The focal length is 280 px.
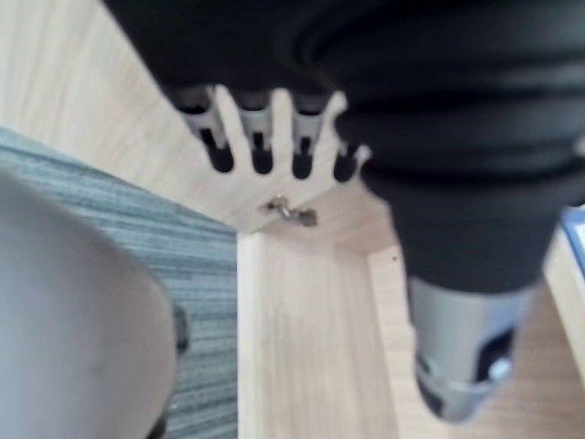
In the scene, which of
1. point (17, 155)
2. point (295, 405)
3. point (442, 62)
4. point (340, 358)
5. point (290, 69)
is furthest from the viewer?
point (340, 358)

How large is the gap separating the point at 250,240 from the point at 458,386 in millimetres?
484

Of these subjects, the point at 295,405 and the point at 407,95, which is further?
the point at 295,405

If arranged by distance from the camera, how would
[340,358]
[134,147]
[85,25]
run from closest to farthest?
[85,25] → [134,147] → [340,358]

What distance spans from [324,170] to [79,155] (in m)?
0.308

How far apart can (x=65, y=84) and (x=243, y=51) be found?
29.6 centimetres

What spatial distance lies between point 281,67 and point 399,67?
3.0 cm

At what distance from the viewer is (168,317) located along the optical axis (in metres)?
0.070

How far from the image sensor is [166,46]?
66mm

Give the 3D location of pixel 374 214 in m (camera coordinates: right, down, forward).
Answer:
(0.122, -0.018, 0.456)

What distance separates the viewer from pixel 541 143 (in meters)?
0.038

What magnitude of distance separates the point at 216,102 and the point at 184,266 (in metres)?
0.408

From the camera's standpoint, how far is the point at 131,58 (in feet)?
0.750

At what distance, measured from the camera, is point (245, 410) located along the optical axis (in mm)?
443

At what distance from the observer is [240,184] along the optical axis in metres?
0.376

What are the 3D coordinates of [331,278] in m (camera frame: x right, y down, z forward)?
(0.068, 0.115, 0.601)

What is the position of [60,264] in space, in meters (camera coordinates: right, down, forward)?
(-0.042, 0.007, 0.048)

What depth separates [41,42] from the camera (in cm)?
22.0

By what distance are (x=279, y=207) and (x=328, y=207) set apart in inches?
2.99

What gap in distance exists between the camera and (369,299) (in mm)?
674

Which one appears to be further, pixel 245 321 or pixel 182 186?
pixel 245 321

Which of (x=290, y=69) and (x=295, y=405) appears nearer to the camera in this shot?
(x=290, y=69)

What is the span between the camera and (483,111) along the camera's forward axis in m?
0.038
